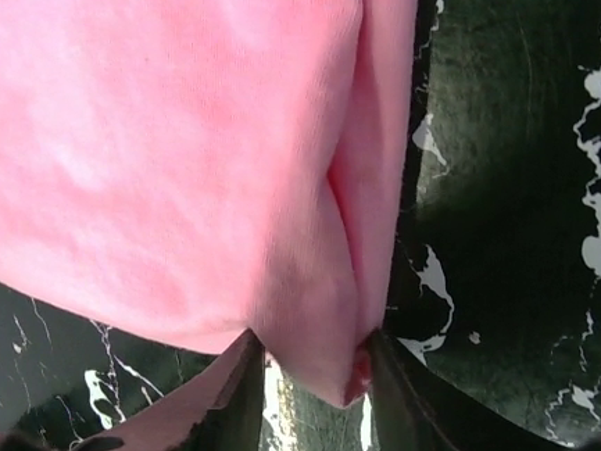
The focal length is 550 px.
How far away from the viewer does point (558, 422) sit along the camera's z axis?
128 mm

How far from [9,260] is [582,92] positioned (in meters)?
0.182

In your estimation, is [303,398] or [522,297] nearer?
[522,297]

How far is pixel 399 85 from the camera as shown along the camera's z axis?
11.3 centimetres

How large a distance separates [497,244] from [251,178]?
5.9 centimetres

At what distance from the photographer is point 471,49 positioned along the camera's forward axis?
0.365 ft

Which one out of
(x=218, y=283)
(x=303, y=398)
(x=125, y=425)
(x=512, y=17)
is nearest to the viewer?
(x=125, y=425)

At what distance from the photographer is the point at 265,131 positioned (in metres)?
0.125

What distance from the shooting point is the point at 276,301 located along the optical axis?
0.136 metres

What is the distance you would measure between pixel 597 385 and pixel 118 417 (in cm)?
20.0

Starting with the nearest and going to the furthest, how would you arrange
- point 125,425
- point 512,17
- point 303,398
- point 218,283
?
1. point 125,425
2. point 512,17
3. point 218,283
4. point 303,398

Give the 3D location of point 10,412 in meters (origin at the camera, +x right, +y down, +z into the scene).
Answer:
(-0.165, 0.107, 0.306)

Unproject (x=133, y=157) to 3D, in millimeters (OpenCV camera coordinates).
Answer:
(-44, -18, 149)

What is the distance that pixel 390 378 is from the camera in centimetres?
10.6

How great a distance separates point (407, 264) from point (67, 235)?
0.104 meters

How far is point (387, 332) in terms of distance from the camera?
0.146 metres

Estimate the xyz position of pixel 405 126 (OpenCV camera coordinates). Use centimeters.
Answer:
(2.3, -2.1, 11.8)

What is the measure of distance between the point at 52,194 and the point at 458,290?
0.124 meters

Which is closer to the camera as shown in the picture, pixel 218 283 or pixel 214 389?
pixel 214 389

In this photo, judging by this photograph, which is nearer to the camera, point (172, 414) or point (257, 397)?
point (172, 414)

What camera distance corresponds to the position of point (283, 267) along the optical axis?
13.2 cm

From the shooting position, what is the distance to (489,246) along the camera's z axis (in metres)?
0.123

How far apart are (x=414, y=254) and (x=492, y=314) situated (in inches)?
0.93
